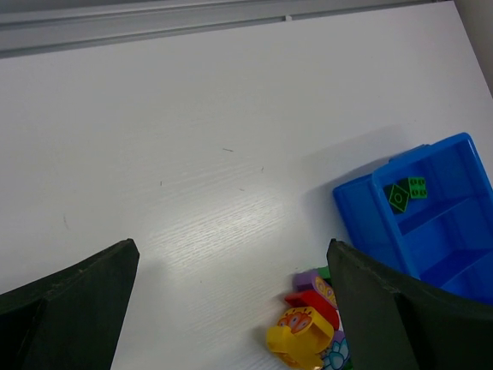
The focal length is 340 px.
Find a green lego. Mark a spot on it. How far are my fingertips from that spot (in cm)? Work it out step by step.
Where the fingertips would meet: pixel (230, 247), depth ~ 14.9 cm
Green lego: pixel (398, 196), depth ~ 47.2 cm
Forward = object depth - fingertip depth = 47.2 - 14.9 = 32.3 cm
Right of the fingertips ~ 22.2 cm
Down from the fingertips ~ -3.1 cm
Distance = sqrt(forward**2 + right**2 + down**2) = sqrt(32.3**2 + 22.2**2 + (-3.1)**2) = 39.3 cm
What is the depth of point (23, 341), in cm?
7.4
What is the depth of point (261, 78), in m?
0.44
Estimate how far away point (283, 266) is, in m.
0.41
